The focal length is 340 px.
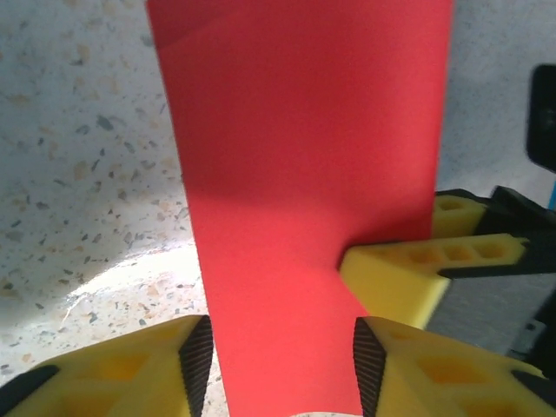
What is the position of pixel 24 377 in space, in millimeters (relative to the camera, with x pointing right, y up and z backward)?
(-46, -31, -60)

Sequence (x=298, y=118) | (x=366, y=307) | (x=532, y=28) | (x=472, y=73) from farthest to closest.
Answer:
(x=532, y=28)
(x=472, y=73)
(x=366, y=307)
(x=298, y=118)

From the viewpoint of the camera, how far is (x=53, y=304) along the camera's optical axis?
99mm

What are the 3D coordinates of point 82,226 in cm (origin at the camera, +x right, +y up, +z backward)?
(-5.7, -0.5, -9.8)

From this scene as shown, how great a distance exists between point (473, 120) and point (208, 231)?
0.733 ft

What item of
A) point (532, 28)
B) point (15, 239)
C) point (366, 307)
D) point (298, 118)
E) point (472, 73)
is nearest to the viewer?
point (15, 239)

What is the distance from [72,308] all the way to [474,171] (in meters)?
0.291

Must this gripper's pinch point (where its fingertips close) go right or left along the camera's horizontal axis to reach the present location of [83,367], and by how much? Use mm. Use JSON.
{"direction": "left", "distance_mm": 38}

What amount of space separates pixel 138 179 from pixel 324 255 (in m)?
0.075

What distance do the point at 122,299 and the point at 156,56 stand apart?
0.078 meters

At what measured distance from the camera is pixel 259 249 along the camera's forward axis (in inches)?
5.10

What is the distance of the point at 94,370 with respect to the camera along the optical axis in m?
0.066

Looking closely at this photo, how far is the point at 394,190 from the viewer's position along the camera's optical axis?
0.126m

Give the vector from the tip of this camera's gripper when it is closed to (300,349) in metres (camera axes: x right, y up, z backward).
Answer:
(0.009, -0.032, -0.064)

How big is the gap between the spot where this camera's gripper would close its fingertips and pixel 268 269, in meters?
0.043

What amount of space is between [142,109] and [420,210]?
0.105m

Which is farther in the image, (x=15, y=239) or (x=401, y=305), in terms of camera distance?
(x=401, y=305)

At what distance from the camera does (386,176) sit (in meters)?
0.123

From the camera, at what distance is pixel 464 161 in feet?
0.846

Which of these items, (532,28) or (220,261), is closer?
(220,261)

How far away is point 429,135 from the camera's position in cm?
12.0

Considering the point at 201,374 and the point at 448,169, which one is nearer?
the point at 201,374

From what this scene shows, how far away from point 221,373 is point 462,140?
0.224 meters

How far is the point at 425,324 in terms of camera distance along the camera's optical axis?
117mm

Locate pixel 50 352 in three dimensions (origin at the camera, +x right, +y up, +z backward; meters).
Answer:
(-0.069, -0.044, -0.102)

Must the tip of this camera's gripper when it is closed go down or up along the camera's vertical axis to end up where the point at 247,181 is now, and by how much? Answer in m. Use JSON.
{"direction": "up", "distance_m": 0.044}

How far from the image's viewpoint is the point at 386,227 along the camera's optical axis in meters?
0.132
